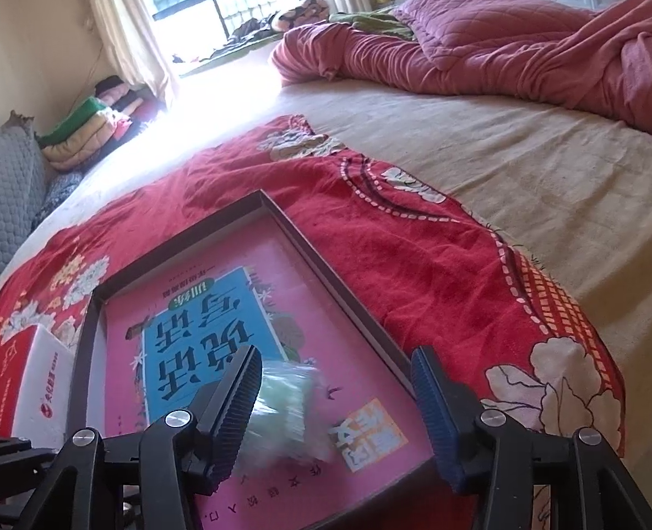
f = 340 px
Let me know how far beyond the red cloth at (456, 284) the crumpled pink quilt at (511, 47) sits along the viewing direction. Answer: Approximately 21.1 centimeters.
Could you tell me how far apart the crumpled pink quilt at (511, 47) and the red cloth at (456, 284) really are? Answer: Approximately 48.0 centimeters.
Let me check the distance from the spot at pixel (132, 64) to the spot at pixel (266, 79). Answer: Approximately 152.3 centimeters.
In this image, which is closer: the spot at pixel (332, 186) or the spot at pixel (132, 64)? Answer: The spot at pixel (332, 186).
